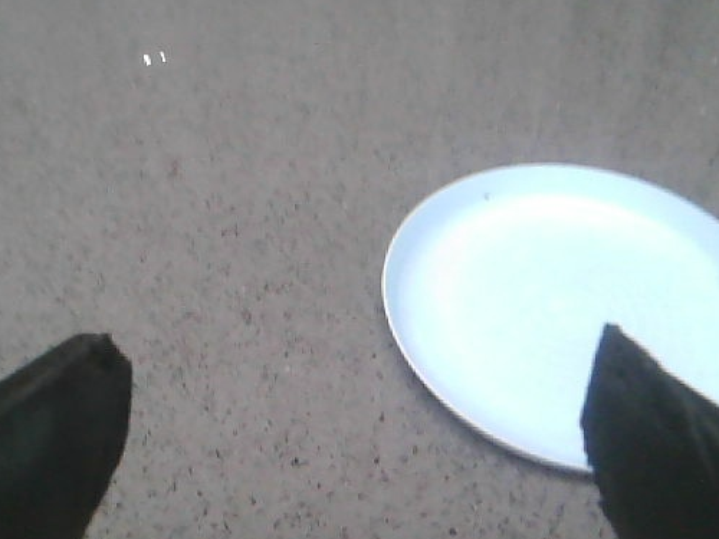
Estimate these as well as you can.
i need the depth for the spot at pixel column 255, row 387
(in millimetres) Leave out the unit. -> 322
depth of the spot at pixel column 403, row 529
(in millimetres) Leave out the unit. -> 279
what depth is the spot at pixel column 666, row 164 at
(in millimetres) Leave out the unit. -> 429
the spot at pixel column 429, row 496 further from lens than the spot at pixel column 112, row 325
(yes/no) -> no
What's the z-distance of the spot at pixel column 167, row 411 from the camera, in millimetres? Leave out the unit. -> 314
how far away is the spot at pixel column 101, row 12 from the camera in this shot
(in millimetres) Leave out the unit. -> 566
